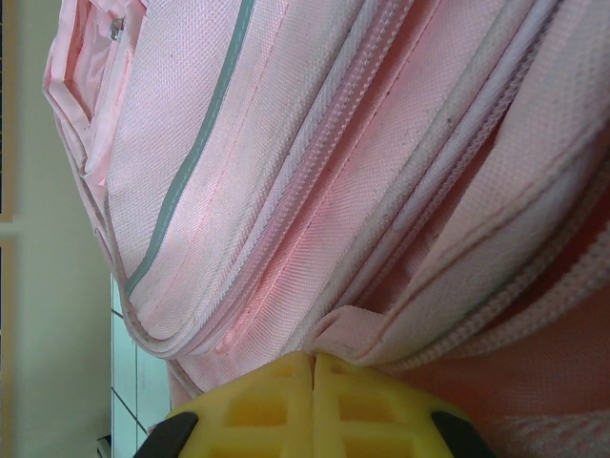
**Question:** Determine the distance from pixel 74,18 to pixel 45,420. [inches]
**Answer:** 19.3 inches

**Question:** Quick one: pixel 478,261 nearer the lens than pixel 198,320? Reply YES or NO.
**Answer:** YES

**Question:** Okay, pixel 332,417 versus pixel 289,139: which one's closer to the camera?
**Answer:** pixel 332,417

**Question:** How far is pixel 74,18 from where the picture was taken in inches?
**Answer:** 10.4 inches

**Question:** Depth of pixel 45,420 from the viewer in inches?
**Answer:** 19.3 inches

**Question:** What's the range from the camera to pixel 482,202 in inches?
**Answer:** 2.4 inches

